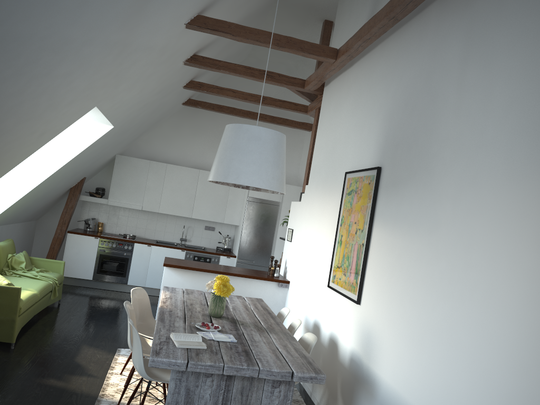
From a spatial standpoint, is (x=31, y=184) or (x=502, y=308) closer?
(x=502, y=308)

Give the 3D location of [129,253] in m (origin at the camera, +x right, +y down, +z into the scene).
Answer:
(-2.43, 0.88, 8.12)

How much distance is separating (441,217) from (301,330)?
2916 millimetres

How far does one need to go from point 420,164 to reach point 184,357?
2.08 m

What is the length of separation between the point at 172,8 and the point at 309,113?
3199 millimetres

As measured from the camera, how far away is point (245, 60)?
9.25m

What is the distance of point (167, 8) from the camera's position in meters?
4.00

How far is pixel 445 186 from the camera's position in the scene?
298 cm

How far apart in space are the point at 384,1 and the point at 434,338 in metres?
3.33

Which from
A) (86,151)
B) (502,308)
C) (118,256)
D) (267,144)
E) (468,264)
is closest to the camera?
(502,308)

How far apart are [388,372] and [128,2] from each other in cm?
322

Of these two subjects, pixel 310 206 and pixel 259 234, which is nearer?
pixel 310 206

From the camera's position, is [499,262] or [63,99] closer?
[499,262]

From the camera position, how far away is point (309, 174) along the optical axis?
21.2ft

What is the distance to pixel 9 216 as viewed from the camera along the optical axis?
6.63 metres

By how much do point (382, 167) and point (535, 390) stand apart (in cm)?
226

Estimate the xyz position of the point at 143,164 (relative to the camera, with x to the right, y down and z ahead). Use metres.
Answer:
(-2.28, -0.69, 8.43)

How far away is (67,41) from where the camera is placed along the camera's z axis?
3.23 meters

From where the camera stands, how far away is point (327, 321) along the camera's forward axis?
4645mm

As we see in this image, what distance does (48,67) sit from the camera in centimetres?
337

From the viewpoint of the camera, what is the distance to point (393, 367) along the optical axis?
10.6ft

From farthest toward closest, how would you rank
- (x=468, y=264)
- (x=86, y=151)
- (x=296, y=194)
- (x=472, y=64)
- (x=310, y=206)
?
1. (x=296, y=194)
2. (x=86, y=151)
3. (x=310, y=206)
4. (x=472, y=64)
5. (x=468, y=264)

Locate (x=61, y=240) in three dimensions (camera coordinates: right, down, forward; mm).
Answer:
(-3579, 656, 8026)
